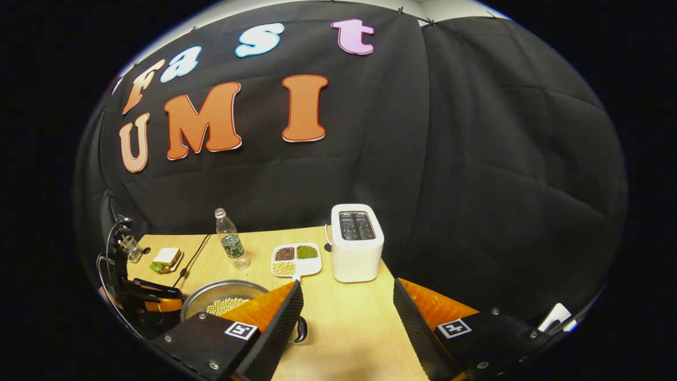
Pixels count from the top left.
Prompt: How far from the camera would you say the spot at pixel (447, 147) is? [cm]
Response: The spot at pixel (447, 147) sits 64.2 centimetres from the camera.

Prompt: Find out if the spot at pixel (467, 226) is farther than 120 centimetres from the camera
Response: no

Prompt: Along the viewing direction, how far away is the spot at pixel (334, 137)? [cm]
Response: The spot at pixel (334, 137) has a depth from the camera of 67.9 centimetres.

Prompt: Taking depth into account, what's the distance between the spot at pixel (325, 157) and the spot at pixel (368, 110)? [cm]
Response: The vector from the spot at pixel (325, 157) to the spot at pixel (368, 110) has a length of 25.8 centimetres.

